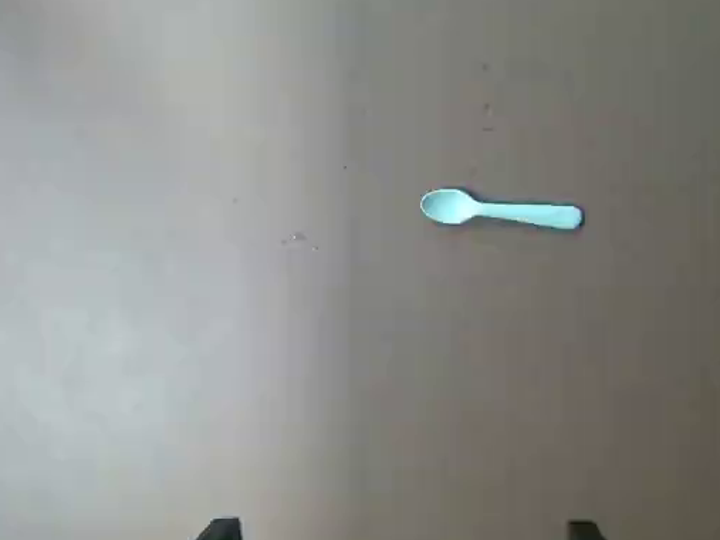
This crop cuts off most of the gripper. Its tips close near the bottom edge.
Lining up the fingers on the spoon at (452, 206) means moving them 2.0cm right and 13.3cm up.
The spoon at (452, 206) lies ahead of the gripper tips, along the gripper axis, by 40.0cm.
